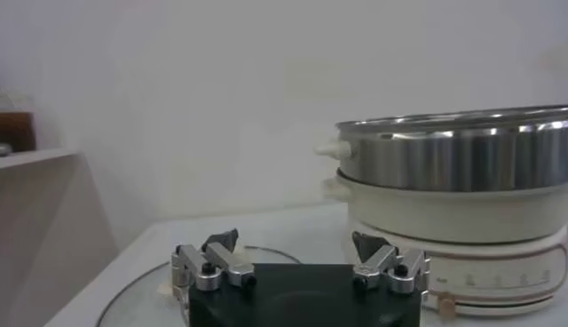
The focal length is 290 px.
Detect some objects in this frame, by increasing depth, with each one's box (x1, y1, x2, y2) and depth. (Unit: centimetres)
stainless steel steamer pot: [336, 105, 568, 192]; 28.4 cm
white electric cooker: [315, 105, 568, 317]; 28.6 cm
brown wooden box: [0, 112, 36, 152]; 64.3 cm

